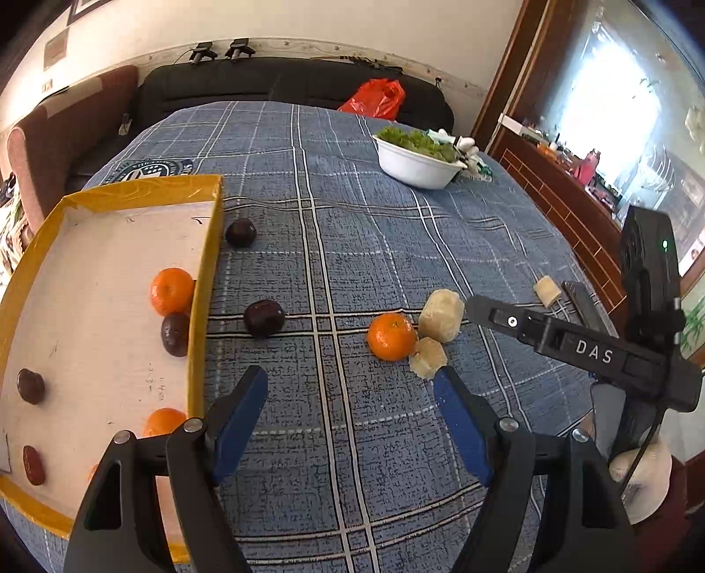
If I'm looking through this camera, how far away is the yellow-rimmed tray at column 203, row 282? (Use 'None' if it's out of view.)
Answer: 167mm
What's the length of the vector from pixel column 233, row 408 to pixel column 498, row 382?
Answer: 217mm
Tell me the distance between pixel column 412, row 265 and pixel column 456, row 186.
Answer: 246mm
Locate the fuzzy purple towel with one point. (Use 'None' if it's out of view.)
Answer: None
